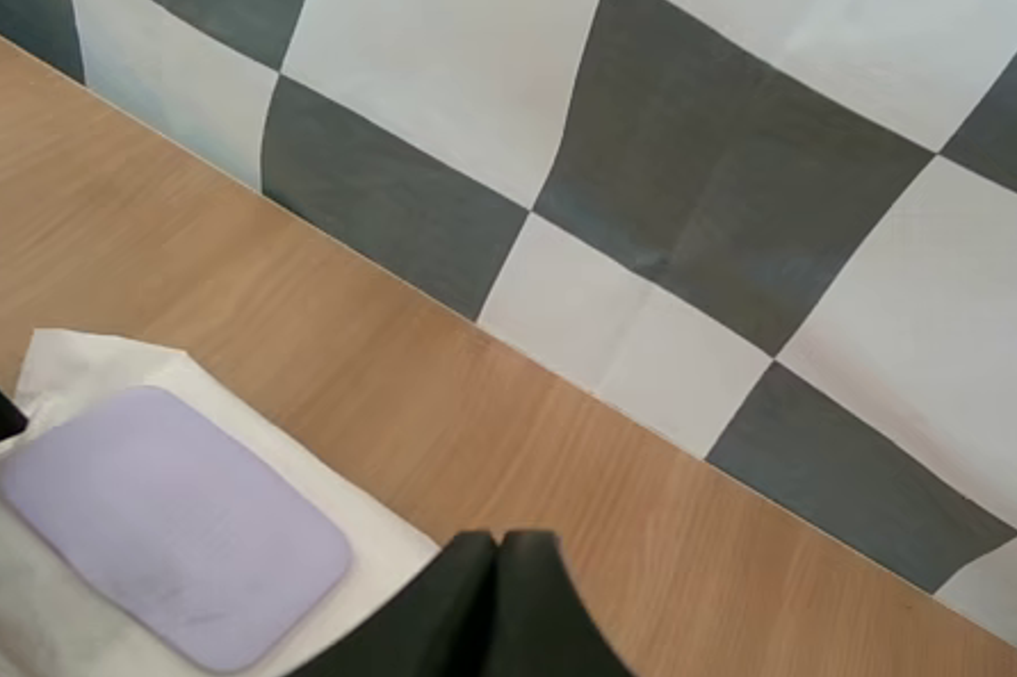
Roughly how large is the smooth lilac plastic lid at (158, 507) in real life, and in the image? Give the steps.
True span ≈ 10.9 cm
Endpoints: (63, 424), (293, 625)
Apparent span = sqrt((293 - 63)^2 + (625 - 424)^2) = 305 px
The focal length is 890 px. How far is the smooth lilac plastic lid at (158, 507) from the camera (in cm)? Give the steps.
Depth = focal length * true span / apparent span = 890 * 10.9 / 305 = 31.8 cm
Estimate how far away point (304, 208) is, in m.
0.52
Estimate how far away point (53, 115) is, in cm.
50.4
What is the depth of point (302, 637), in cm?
29.6
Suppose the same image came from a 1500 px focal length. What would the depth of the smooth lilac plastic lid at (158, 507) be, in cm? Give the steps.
Depth = focal length * true span / apparent span = 1500 * 10.9 / 305 = 53.6 cm
